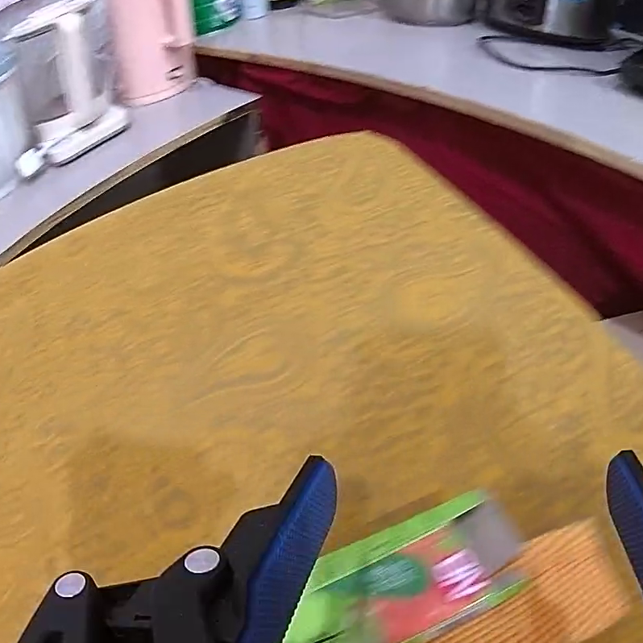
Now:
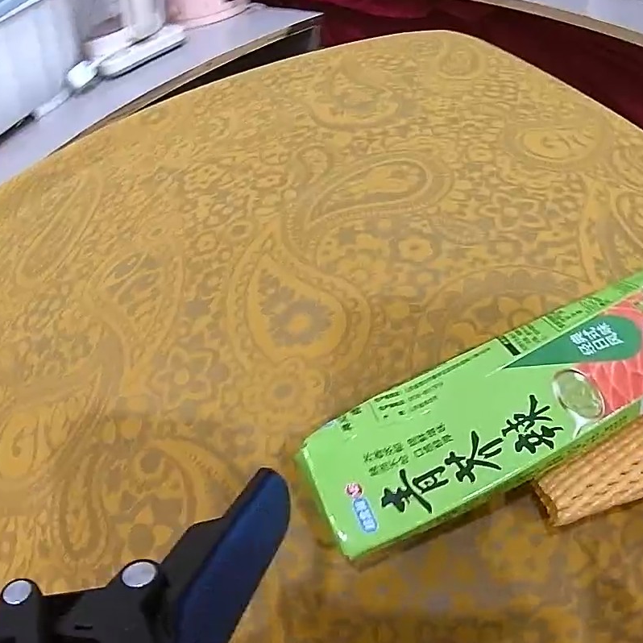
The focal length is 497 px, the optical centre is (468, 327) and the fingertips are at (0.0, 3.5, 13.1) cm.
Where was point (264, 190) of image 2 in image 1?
[157, 358]
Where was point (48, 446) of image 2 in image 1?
[1, 585]
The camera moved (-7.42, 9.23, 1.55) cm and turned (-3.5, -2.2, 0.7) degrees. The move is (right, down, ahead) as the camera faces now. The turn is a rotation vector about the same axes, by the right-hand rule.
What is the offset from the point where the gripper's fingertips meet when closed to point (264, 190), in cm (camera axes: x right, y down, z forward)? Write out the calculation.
In image 1: (157, 358)
Lens distortion: too large to triangulate
Depth by eye ~ 28.5 cm
Right of the camera ~ -12.8 cm
Down from the camera ~ -8.6 cm
From the fingertips = (right, down, depth) - fingertips = (-12.8, -8.6, 28.5) - (0.0, 3.5, 13.1) = (-12.8, -12.1, 15.4) cm
Would the fingertips close on that exact spot? no
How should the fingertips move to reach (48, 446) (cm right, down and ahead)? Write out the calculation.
In image 1: (1, 585)
Lens distortion: too large to triangulate
Depth by eye ~ 17.1 cm
Right of the camera ~ -20.4 cm
Down from the camera ~ 5.8 cm
From the fingertips = (right, down, depth) - fingertips = (-20.4, 5.8, 17.1) - (0.0, 3.5, 13.1) = (-20.4, 2.3, 4.0) cm
Would the fingertips close on that exact spot? no
